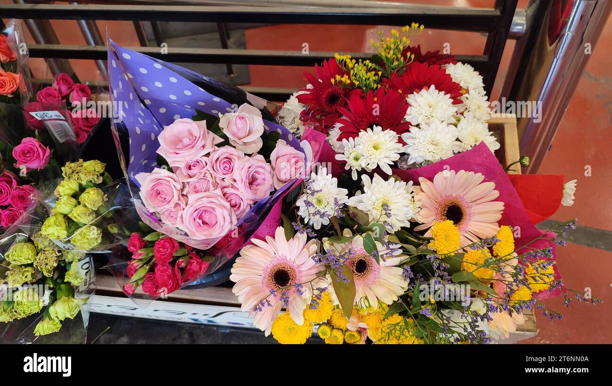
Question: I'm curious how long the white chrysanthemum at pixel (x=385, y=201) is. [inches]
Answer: 2.6

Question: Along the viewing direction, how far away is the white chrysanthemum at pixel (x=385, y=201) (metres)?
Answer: 0.462

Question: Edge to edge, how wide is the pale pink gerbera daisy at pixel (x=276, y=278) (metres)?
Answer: 0.110

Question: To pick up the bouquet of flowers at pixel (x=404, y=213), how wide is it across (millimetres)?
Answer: 319

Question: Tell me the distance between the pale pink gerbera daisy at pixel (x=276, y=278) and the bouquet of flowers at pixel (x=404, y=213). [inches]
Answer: 6.1

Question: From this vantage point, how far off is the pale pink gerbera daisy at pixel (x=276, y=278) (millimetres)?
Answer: 492

